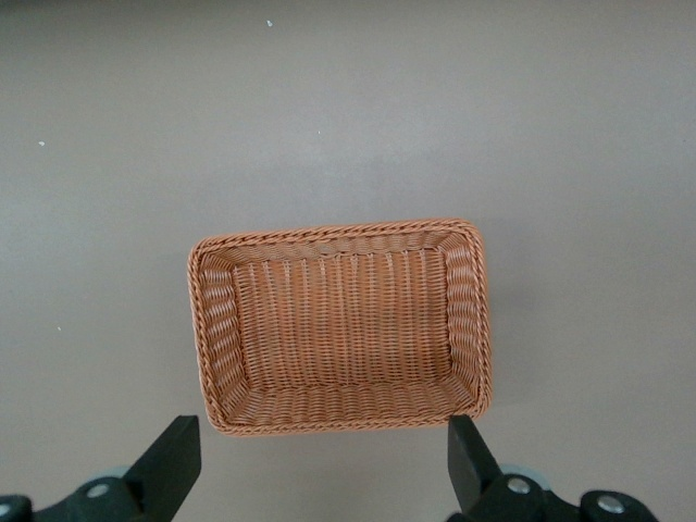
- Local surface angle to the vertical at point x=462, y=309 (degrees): 18
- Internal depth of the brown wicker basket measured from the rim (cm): 6.7
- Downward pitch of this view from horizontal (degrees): 86
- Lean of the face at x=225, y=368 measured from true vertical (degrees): 20
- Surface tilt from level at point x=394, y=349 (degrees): 1
